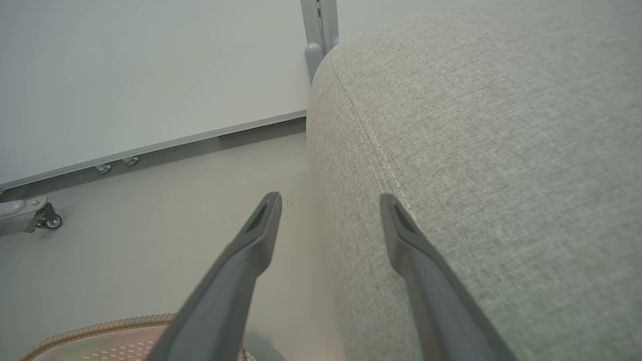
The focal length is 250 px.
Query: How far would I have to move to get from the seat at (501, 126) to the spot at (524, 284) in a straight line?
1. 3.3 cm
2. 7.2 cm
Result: 2.
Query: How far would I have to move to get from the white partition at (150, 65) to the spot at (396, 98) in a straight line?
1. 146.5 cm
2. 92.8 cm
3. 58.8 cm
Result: 3.
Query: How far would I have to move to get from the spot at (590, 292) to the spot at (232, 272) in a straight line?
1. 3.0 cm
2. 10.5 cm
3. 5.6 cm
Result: 2.
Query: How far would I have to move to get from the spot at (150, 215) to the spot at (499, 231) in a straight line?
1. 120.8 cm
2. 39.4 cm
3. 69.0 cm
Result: 3.
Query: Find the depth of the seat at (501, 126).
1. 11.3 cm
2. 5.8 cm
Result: 1.
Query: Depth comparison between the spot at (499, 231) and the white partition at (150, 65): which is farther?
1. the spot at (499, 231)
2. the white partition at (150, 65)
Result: 2.
